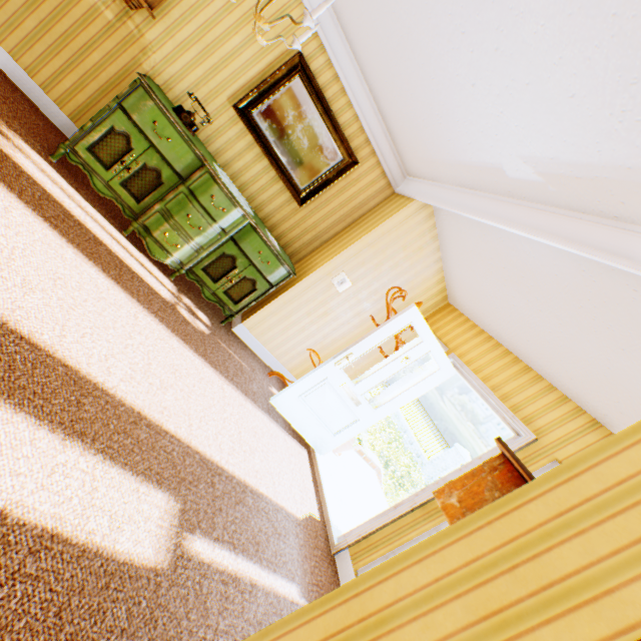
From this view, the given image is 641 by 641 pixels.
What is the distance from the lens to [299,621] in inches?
59.2

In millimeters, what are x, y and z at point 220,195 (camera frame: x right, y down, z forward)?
(-1058, -1324, 3402)

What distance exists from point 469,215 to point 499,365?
5.89 ft

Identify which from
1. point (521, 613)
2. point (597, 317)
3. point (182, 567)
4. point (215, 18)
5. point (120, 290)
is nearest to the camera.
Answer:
point (521, 613)

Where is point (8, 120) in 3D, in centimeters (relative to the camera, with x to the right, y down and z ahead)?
(-280, -179, 287)

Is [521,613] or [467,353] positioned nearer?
[521,613]

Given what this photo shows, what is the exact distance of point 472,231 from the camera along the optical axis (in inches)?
139

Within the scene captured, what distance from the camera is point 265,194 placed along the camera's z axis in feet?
14.3

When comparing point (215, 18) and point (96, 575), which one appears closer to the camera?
point (96, 575)

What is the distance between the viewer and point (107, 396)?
2053 millimetres

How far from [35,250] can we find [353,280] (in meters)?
3.31

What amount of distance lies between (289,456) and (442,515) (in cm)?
168

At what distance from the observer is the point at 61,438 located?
1.66 m

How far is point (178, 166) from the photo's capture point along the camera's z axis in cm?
329

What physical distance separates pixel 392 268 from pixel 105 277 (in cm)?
337

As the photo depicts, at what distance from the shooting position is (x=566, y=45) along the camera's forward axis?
1.58 meters

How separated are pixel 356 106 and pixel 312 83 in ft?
1.93

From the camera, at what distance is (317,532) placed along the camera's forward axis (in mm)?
3271

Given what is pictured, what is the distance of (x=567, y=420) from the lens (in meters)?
2.98

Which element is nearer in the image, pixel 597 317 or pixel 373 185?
pixel 597 317

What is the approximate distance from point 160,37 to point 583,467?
5.01 meters

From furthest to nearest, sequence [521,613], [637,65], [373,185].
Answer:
[373,185]
[637,65]
[521,613]

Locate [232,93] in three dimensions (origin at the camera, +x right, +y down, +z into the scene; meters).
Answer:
(-1.03, -2.66, 3.75)
